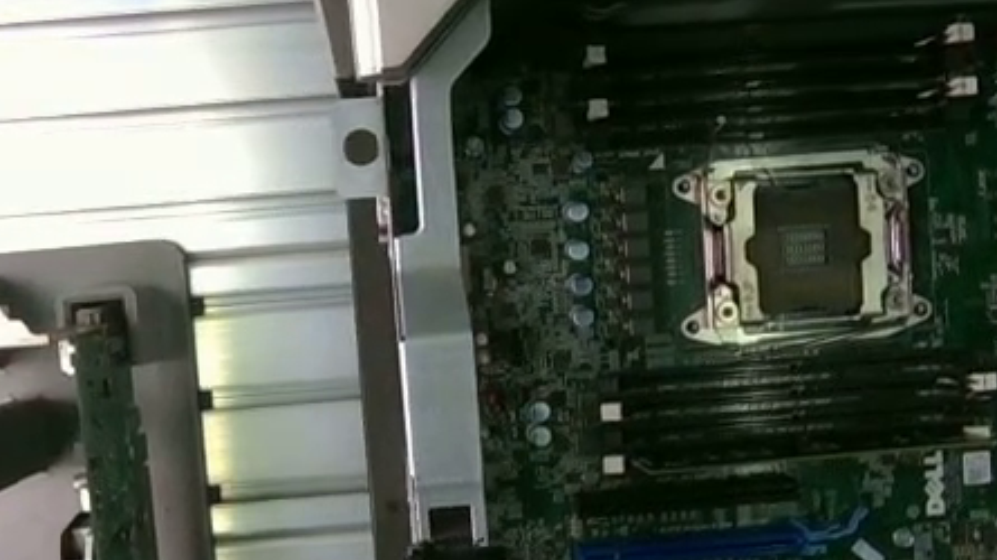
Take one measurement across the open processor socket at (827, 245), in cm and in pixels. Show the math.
Actual size ≈ 8.3 cm
Opposite edges: (704, 254), (907, 240)
Apparent size = √((907 - 704)² + (254 - 240)²) = 203 px
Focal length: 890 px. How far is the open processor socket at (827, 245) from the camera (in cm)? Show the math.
Depth = focal length · actual size / apparent size = 890 · 8.3 / 203 = 36.4 cm
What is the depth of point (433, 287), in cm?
21.4
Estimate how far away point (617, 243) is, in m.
0.35
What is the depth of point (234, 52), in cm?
36.7
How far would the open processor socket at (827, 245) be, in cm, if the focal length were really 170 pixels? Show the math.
Depth = focal length · actual size / apparent size = 170 · 8.3 / 203 = 7.0 cm
